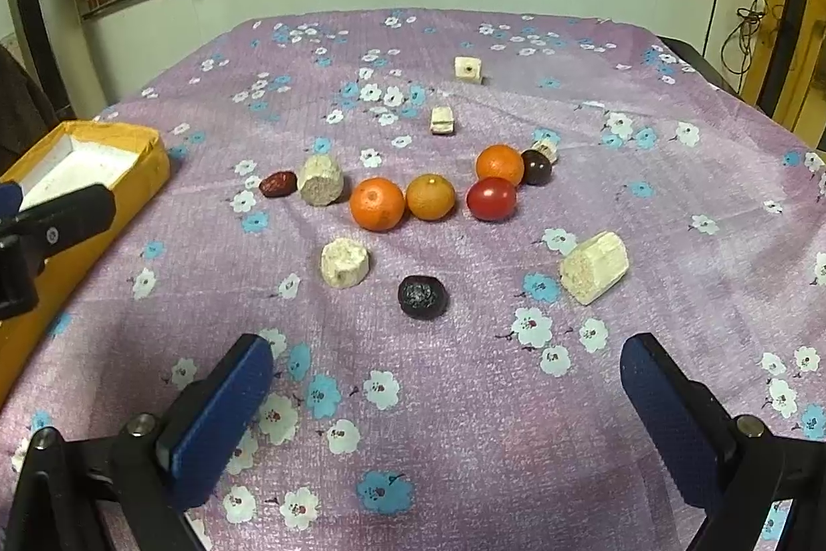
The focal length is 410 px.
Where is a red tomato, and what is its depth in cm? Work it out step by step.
Pixel: (492, 197)
Edge pixels: (466, 198), (515, 198)
Apparent size = 515 - 466 = 49 px
True size ≈ 3.1 cm
Distance from the camera = focal length × true size / apparent size = 410 × 3.1 / 49 = 25.9 cm
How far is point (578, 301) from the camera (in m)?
0.216
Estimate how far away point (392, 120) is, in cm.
35.5
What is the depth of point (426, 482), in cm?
14.5
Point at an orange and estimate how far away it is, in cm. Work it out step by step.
Pixel: (377, 203)
Edge pixels: (350, 204), (404, 204)
Apparent size = 404 - 350 = 54 px
True size ≈ 3.4 cm
Distance from the camera = focal length × true size / apparent size = 410 × 3.4 / 54 = 25.8 cm
